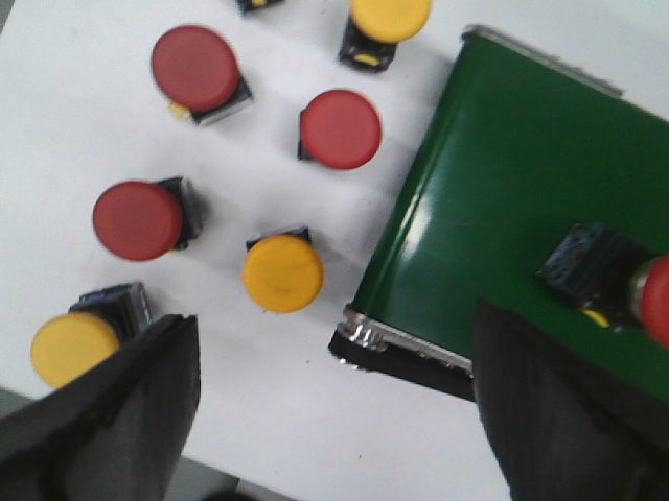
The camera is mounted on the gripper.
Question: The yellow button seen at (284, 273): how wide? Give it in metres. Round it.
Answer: 0.04 m

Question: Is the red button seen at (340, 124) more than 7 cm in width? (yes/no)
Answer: no

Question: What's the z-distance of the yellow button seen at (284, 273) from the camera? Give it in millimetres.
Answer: 241 mm

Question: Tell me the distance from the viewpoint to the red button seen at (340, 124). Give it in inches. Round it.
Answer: 9 in

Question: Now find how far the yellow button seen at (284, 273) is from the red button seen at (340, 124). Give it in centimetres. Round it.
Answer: 7 cm

